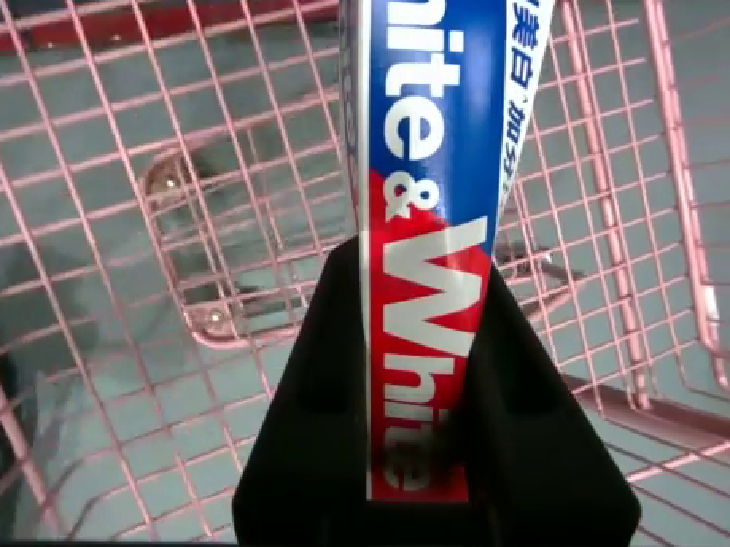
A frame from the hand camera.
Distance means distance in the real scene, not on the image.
How far off is the point at column 73, row 143 from the point at column 89, row 299? A rough figure will do. Reply in plain English.
Answer: Looks like 243 mm.
Report the point-to-point distance between the point at column 73, row 309 and the point at column 150, row 135. A rough figure will do. Reply in plain English.
Answer: It comes to 297 mm.
How far does the point at column 80, row 484 sit from the point at column 91, row 481? A rough figure will do. Reply in plain English.
Answer: Estimated: 17 mm.
depth from camera for the point at column 34, row 361
A rough figure will do. Reply in plain English.
Answer: 788 mm, roughly.
Depth reading at the point at column 73, row 309? A rough figure will do. Reply in plain English.
Answer: I'd estimate 802 mm.
Find the distance between the point at column 91, row 481 and the camera. A rough figure will do. Reply in plain English.
Answer: It's roughly 837 mm from the lens.
